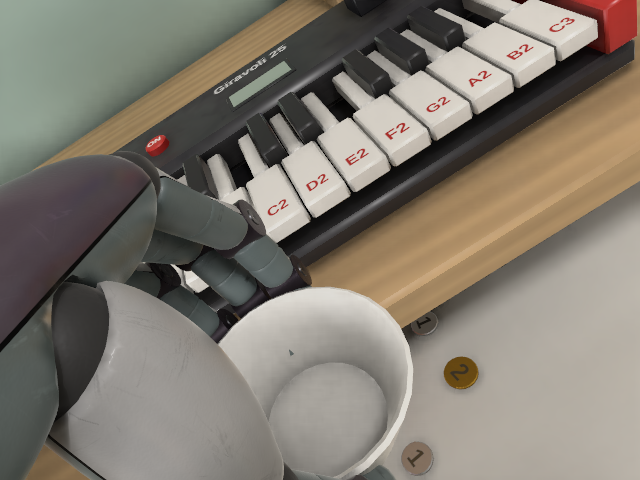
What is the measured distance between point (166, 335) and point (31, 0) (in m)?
0.607

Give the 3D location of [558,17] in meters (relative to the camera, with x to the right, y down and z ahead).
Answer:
(0.134, -0.125, 0.282)

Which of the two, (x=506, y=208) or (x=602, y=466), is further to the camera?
(x=602, y=466)

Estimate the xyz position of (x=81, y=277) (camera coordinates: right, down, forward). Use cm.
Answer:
(-4.0, 0.6, 8.4)

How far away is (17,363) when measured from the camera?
65mm

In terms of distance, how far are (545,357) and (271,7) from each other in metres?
0.509

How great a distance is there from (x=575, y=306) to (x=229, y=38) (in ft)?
1.639

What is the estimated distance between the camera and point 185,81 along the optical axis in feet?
1.945

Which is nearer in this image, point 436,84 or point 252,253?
point 252,253

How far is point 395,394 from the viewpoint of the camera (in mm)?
168

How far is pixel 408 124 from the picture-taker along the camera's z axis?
28.1 centimetres

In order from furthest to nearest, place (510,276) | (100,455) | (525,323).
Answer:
(510,276), (525,323), (100,455)

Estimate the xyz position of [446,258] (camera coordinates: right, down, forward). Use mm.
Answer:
(66, 10, 262)

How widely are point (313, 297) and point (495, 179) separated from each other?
0.147 m

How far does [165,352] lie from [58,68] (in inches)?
24.41

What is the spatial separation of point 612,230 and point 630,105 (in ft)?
0.516

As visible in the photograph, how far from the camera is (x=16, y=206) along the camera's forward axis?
0.084 m

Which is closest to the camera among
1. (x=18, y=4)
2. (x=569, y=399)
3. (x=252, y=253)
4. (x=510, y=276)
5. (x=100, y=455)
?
(x=100, y=455)

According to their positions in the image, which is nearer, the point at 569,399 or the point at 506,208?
the point at 506,208

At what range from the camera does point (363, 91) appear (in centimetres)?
32.4

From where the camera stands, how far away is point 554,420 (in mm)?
332

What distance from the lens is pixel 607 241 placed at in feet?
1.298

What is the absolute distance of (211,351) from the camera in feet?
0.296
